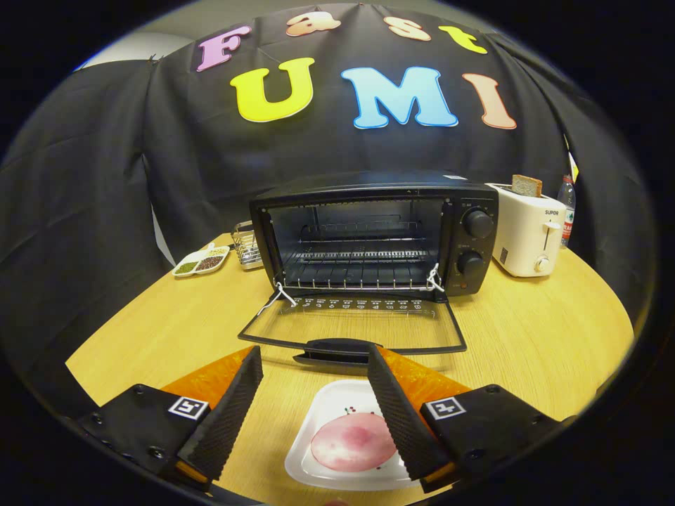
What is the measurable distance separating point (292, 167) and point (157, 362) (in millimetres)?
742

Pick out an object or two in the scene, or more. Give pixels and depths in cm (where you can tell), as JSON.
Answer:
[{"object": "white pop-up toaster", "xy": [525, 232]}, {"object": "white plate", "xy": [323, 412], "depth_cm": 17.2}, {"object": "black toaster oven", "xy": [377, 232]}, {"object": "small wire holder", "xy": [247, 246]}, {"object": "wire rack", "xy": [359, 270]}, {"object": "bottle", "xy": [566, 200]}]

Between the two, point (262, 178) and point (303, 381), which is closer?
point (303, 381)

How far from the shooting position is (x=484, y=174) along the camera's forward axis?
0.66 m

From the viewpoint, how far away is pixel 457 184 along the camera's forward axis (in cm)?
26.9

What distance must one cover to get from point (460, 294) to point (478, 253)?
0.08 m

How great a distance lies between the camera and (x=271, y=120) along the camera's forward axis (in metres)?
0.66

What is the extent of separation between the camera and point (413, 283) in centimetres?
31.0

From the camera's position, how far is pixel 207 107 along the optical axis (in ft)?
2.06

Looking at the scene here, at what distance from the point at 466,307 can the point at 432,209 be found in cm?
17.9

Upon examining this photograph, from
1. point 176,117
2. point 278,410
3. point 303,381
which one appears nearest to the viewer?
point 278,410

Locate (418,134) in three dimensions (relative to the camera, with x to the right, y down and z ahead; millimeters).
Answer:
(277, -451, 638)

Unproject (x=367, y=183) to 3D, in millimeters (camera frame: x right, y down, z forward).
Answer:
(44, -114, 313)

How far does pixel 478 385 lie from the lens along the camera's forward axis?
0.18 metres

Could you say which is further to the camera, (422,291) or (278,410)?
(422,291)

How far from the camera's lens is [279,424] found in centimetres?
16.7

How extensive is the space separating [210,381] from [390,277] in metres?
0.29

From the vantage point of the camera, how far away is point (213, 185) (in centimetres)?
77.8
